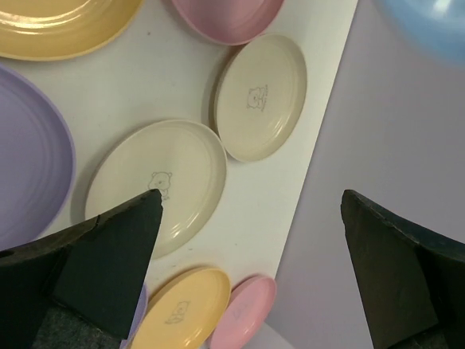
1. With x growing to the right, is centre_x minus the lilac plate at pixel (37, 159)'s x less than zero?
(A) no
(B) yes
A
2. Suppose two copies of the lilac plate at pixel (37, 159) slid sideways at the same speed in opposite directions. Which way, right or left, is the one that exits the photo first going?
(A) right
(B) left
B
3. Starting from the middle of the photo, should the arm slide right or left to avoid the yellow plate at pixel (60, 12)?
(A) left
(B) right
B
